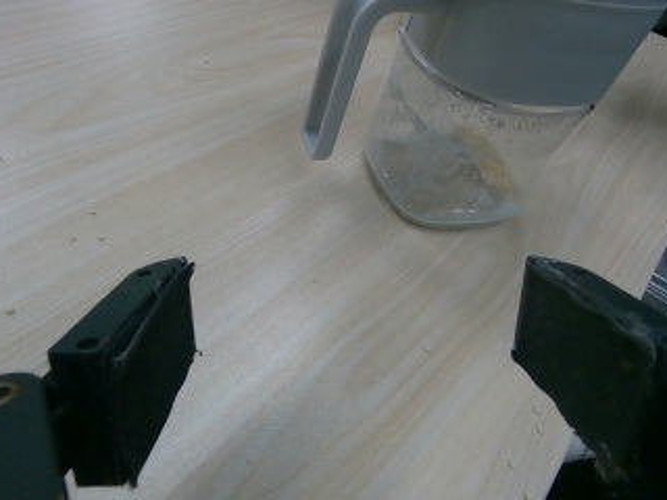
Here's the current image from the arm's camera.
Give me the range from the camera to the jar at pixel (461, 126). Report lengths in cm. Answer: About 17.7 centimeters
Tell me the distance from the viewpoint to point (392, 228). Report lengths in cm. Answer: About 20.6 centimeters
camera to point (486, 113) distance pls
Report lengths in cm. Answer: About 16.9 centimeters
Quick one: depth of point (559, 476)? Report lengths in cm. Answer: About 15.5 centimeters
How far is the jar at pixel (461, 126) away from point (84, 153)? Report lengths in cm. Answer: About 16.2 centimeters
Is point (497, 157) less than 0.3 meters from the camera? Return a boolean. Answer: True
